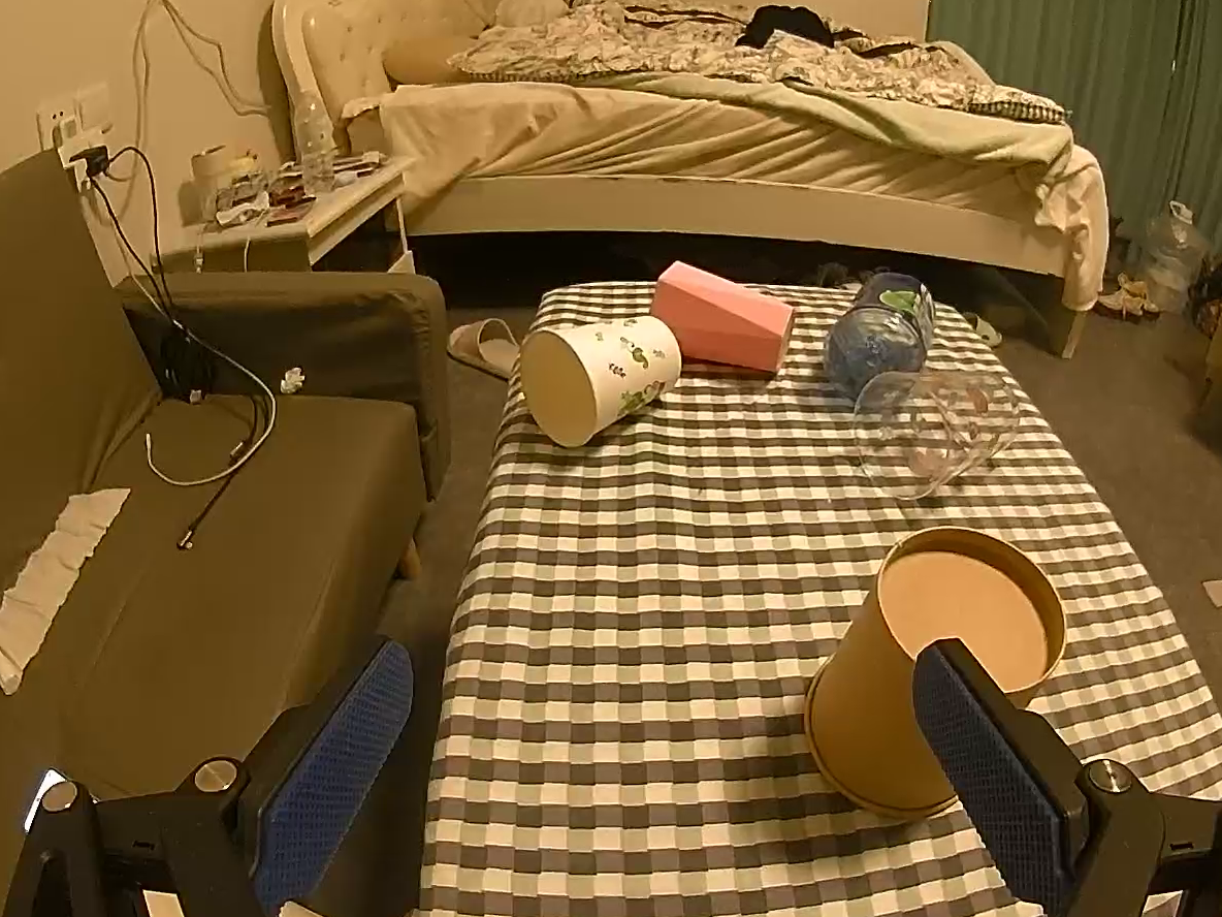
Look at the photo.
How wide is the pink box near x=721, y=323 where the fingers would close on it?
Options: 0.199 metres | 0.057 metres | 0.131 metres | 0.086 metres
0.057 metres
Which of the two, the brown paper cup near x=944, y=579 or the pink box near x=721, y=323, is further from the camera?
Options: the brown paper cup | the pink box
the pink box
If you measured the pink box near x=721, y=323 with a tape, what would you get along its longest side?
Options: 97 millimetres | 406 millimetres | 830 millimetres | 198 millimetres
97 millimetres
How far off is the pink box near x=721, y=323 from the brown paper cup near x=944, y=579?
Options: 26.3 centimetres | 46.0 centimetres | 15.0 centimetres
26.3 centimetres
